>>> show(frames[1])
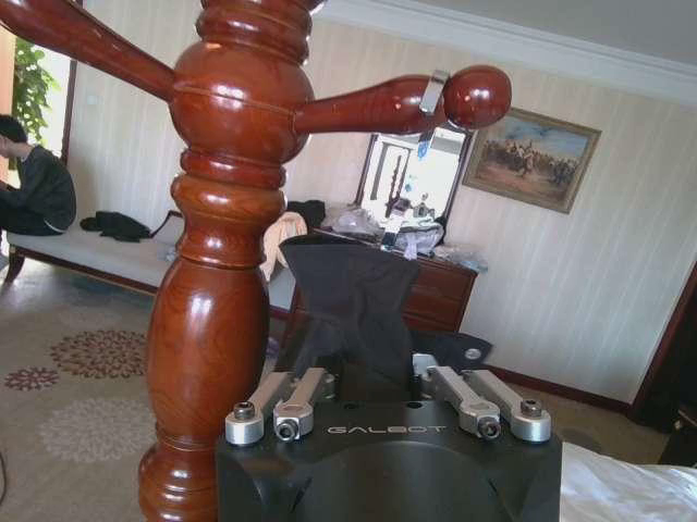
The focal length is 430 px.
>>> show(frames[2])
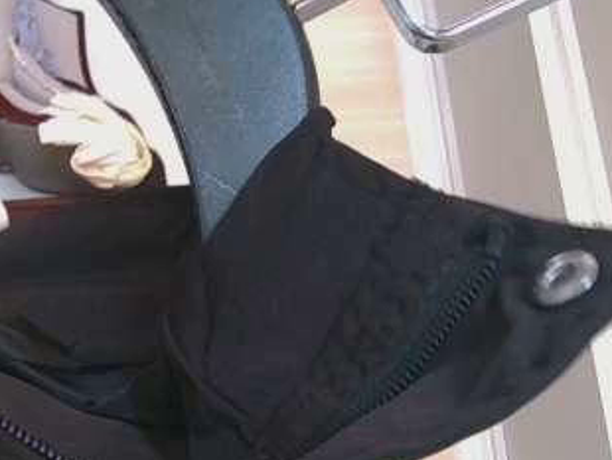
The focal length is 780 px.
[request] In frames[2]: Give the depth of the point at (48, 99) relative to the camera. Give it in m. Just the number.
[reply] 3.22
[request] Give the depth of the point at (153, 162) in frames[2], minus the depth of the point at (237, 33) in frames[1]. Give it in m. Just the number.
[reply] 3.04
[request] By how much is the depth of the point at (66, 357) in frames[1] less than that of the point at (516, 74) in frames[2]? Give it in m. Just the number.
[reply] 1.21
